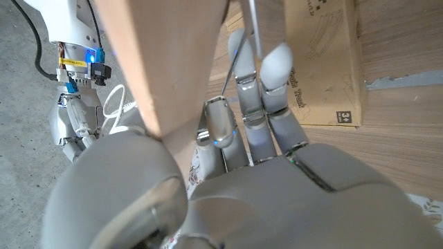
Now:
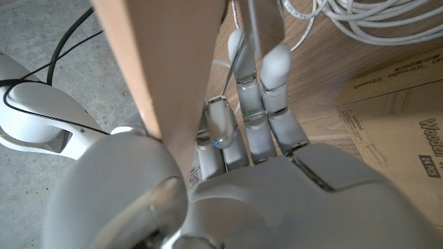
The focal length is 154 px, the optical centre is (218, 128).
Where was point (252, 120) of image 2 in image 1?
moved
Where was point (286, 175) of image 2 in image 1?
on the gripper
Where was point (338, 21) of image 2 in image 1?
out of view
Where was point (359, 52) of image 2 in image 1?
out of view
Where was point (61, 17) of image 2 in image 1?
out of view
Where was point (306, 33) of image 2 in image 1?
out of view
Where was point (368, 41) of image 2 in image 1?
out of view
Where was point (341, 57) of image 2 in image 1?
out of view
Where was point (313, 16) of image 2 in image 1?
out of view
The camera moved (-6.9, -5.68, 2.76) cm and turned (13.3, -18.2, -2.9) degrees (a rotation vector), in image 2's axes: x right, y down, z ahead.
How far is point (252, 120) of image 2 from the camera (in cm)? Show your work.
Same point in image 1: it moved, so can't triangulate
Depth by eye ~ 10.6 cm
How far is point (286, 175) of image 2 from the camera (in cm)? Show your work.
Same point in image 1: it moves with the camera, so can't triangulate
Depth by eye ~ 6.8 cm
